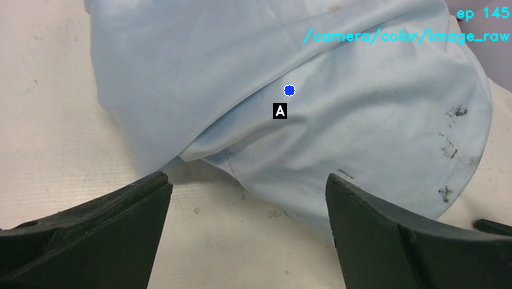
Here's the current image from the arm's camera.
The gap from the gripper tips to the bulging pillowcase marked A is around 3.3 inches.
